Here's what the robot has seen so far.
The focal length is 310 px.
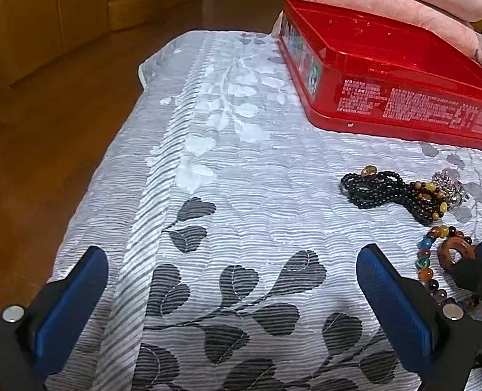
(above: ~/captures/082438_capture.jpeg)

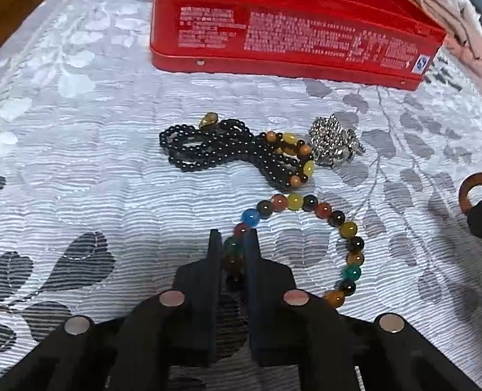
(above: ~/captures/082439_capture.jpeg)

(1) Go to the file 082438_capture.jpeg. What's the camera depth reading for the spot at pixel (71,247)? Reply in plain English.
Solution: The spot at pixel (71,247) is at a depth of 14.7 centimeters.
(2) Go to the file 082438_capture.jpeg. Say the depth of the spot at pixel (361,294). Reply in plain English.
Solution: Along the camera's viewing axis, the spot at pixel (361,294) is 14.6 centimeters out.
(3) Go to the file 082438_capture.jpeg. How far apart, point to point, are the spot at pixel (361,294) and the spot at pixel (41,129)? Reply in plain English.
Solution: The 3D distance between the spot at pixel (361,294) and the spot at pixel (41,129) comes to 119.4 centimeters.
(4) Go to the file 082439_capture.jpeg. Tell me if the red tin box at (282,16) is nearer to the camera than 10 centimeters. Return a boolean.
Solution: false
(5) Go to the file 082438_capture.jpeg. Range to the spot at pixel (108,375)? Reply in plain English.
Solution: The range from the camera to the spot at pixel (108,375) is 10.4 centimeters.
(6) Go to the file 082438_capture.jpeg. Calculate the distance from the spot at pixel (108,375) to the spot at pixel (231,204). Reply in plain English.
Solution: The straight-line distance between the spot at pixel (108,375) and the spot at pixel (231,204) is 11.4 centimeters.
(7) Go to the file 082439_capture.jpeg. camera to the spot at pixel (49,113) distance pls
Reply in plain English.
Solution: The z-distance from the camera to the spot at pixel (49,113) is 15.0 centimeters.
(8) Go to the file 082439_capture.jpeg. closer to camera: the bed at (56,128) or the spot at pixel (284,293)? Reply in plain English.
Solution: In the comparison between the bed at (56,128) and the spot at pixel (284,293), the closer to the camera is the spot at pixel (284,293).
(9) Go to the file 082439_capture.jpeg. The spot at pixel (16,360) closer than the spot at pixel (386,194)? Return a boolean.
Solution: true
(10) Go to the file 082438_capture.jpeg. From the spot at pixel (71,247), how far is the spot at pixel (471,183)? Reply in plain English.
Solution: From the spot at pixel (71,247) to the spot at pixel (471,183) it is 30.7 centimeters.
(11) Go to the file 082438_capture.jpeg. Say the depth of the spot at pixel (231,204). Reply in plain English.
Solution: The spot at pixel (231,204) is at a depth of 18.0 centimeters.
